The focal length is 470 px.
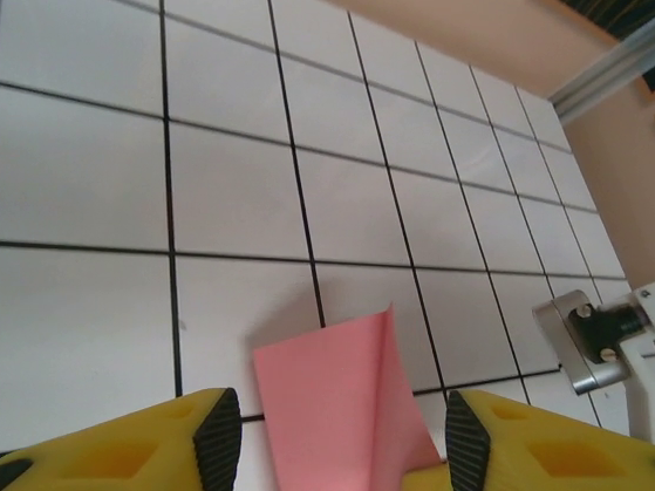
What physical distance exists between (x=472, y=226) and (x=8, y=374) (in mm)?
393

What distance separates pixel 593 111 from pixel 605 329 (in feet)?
2.212

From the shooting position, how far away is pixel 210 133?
33.4cm

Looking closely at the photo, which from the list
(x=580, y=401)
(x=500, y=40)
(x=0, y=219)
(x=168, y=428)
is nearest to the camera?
(x=168, y=428)

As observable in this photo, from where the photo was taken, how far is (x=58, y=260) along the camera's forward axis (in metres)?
0.245

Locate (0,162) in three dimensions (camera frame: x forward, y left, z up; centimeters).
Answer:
(25.0, 17.6, 4.5)

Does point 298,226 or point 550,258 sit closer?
point 298,226

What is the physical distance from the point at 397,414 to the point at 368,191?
210 millimetres

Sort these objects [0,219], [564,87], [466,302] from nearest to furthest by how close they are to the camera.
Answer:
1. [0,219]
2. [466,302]
3. [564,87]

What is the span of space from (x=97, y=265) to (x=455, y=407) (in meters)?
0.224

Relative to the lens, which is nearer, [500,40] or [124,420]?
[124,420]

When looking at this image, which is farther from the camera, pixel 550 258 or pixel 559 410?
pixel 550 258

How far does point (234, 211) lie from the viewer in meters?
0.318

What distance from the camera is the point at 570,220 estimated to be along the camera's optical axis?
0.586m

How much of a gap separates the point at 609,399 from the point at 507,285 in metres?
0.167

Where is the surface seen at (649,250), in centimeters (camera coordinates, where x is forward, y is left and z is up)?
(64.0, -45.6, -0.7)

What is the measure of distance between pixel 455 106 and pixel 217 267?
37.9cm

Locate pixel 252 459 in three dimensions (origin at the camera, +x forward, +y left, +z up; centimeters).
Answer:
(25.7, 4.1, -11.9)

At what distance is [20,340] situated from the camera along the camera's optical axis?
0.222 metres

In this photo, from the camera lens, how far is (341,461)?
249 millimetres

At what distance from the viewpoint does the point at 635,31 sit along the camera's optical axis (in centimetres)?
64.6

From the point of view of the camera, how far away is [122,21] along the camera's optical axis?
1.087 feet

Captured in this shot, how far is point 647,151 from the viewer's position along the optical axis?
0.657 m
